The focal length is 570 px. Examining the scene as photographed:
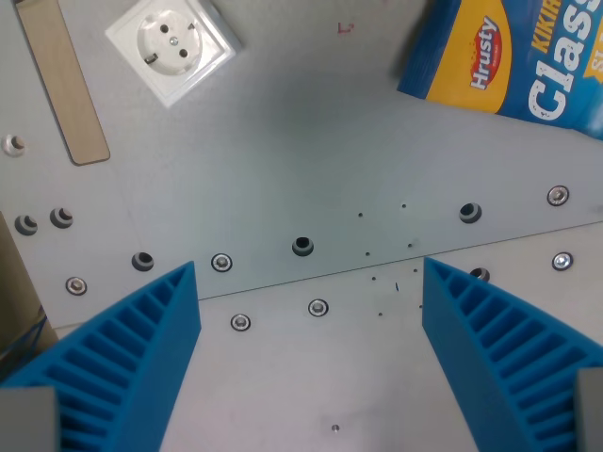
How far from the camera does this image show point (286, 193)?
49.8cm

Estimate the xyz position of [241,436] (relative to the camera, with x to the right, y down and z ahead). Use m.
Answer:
(-0.069, 0.224, 0.629)

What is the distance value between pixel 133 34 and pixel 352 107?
17.5 cm

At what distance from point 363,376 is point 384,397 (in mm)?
38

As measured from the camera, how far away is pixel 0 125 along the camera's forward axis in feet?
1.534

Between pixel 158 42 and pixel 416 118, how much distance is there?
0.688 ft

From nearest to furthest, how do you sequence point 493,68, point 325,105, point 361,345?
point 493,68 → point 325,105 → point 361,345

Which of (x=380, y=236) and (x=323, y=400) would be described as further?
(x=323, y=400)

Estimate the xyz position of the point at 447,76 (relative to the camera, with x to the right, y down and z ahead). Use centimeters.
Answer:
(9.8, -10.7, 39.2)

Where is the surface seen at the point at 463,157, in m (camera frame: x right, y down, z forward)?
(0.135, -0.064, 0.486)

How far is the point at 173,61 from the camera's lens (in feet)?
1.312

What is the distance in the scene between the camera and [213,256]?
526 millimetres

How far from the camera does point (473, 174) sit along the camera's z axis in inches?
19.43

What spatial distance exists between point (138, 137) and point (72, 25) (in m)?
0.094

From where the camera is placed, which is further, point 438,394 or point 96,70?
point 438,394

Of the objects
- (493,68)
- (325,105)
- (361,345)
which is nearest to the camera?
(493,68)

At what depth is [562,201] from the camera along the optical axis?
0.507 m

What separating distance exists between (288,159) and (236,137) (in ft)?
0.154

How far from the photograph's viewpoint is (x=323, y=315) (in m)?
0.559

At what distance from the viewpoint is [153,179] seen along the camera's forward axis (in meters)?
0.491

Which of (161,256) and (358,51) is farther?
(161,256)

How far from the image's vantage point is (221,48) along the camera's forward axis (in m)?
0.398

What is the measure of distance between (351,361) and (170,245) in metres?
0.219
